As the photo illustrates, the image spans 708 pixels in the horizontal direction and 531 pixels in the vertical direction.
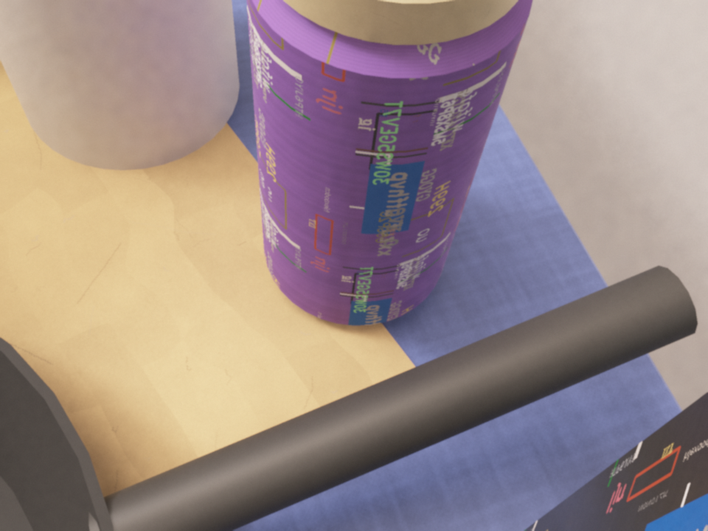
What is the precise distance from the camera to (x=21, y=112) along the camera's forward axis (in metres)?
0.318

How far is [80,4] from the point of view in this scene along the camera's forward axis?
0.234m

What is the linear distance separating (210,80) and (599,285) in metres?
0.171

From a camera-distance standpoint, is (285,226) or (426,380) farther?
(285,226)

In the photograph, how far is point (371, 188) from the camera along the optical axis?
20.0 cm

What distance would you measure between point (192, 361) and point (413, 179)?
0.115 metres

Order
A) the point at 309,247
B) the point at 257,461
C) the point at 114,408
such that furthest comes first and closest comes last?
the point at 114,408, the point at 309,247, the point at 257,461

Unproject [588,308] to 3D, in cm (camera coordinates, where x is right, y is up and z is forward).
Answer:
(6.5, -1.2, 20.9)

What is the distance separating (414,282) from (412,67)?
0.342ft

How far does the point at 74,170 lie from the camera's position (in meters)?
0.305

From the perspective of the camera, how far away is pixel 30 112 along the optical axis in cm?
29.5

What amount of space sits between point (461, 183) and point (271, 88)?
0.204 feet

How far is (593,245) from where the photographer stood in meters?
0.885

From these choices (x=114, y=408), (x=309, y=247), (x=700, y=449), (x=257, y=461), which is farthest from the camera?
(x=114, y=408)

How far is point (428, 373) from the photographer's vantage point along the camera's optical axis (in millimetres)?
206

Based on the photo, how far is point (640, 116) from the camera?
0.739 m

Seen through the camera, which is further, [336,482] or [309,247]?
[309,247]

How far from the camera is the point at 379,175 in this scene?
0.639 feet

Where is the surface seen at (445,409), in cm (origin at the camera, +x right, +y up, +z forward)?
(2.4, -3.8, 20.2)

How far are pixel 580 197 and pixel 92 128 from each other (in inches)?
27.52

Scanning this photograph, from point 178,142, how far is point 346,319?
0.103m

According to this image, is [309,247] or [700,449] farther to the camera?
[309,247]

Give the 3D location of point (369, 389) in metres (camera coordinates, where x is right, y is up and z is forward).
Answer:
(0.004, -0.034, 0.209)
